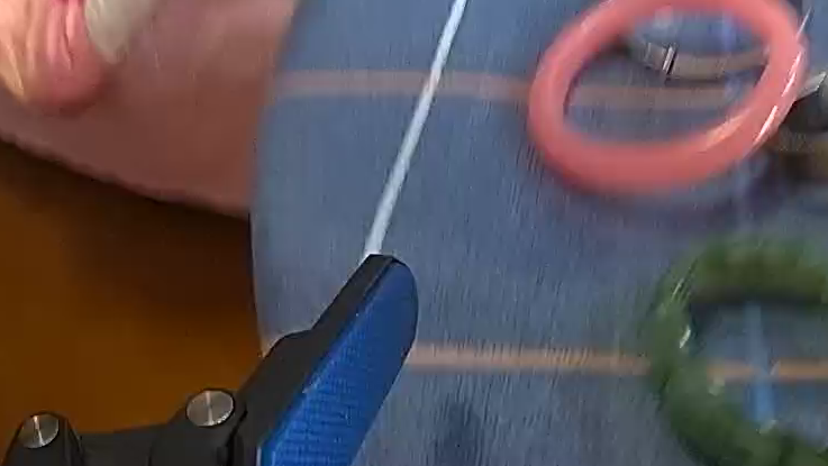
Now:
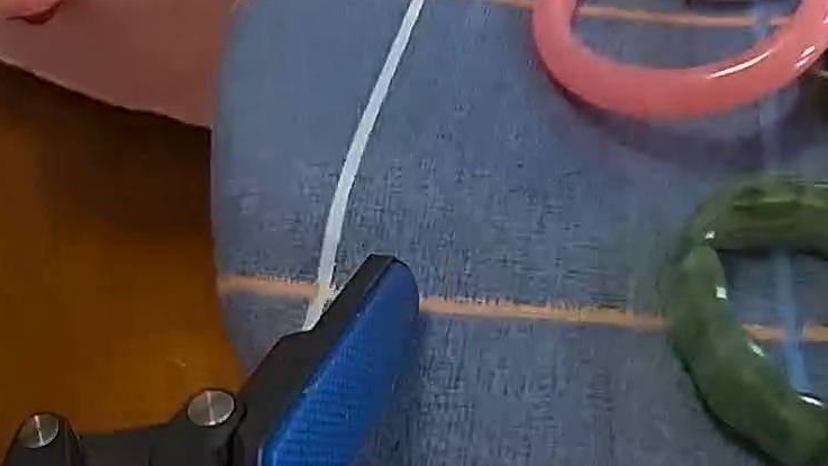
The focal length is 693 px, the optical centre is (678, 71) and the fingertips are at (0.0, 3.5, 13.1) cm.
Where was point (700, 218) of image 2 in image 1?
[673, 277]
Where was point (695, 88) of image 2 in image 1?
[671, 163]
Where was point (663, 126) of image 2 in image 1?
[644, 198]
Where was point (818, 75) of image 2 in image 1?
[781, 143]
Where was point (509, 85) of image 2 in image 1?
[509, 171]
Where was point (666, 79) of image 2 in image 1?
[647, 157]
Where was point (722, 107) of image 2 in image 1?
[696, 178]
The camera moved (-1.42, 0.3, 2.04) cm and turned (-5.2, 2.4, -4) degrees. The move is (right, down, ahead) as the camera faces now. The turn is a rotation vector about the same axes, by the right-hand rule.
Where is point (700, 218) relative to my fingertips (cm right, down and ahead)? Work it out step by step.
Same point in image 1: (673, 277)
Lens distortion: small
With the camera's turn undone = (673, 277) rotated by (5.2, -2.4, 4) degrees = (632, 209)
Shift in x = 632 - 700 = -68 px
Pixels from centre = 632 - 678 = -46 px
Depth = (focal length · move right - pixels from centre · move ahead) / shift = (693 · (-1.42) - (-46) · 2.04) / (-68) = (-984.06 - (-93.84)) / (-68) = -890.22 / (-68) = 13.1 cm
Right of the camera = (x - centre x) · depth / focal length = (700 - 678) · 13.1 / 693 = 0.4 cm
Down from the camera = (y - centre y) · depth / focal length = (218 - 71) · 13.1 / 693 = 2.8 cm
From the fingertips = (right, down, depth) - fingertips = (0.4, 2.8, 13.1) - (0.0, 3.5, 13.1) = (0.4, -0.7, 0.0) cm
Would the fingertips close on that exact spot? yes
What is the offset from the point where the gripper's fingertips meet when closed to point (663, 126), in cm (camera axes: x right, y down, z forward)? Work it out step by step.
Same point in image 1: (644, 198)
Lens distortion: small
With the camera's turn undone = (644, 198) rotated by (5.2, -2.4, 4) degrees = (609, 131)
Shift in x = 609 - 663 = -54 px
Pixels from centre = 609 - 678 = -69 px
Depth = (focal length · move right - pixels from centre · move ahead) / shift = (693 · (-1.42) - (-69) · 2.04) / (-54) = (-984.06 - (-140.76)) / (-54) = -843.3 / (-54) = 15.6 cm
Right of the camera = (x - centre x) · depth / focal length = (663 - 678) · 15.6 / 693 = -0.3 cm
Down from the camera = (y - centre y) · depth / focal length = (126 - 71) · 15.6 / 693 = 1.2 cm
From the fingertips = (right, down, depth) - fingertips = (-0.3, 1.2, 15.6) - (0.0, 3.5, 13.1) = (-0.3, -2.3, 2.5) cm
Would the fingertips close on that exact spot? no
